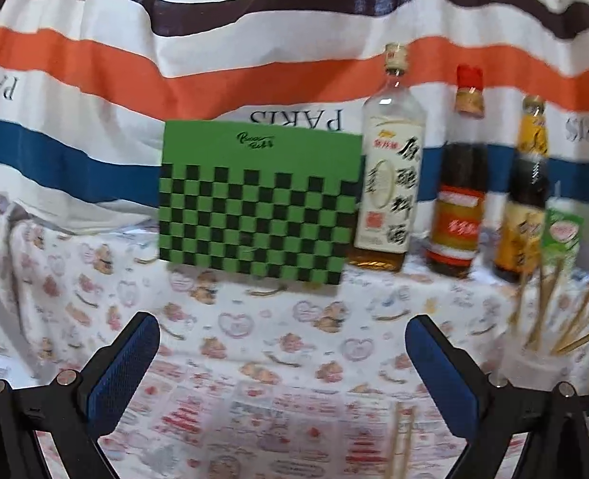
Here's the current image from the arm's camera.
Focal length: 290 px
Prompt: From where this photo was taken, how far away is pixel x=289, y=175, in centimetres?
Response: 23.5 cm

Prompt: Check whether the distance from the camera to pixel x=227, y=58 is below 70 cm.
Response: yes

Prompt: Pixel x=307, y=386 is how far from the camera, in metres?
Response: 0.311 m

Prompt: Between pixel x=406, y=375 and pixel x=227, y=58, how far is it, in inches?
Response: 16.4 in

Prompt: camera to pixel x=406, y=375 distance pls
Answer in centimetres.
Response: 30.5 cm

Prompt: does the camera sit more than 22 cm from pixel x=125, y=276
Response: yes

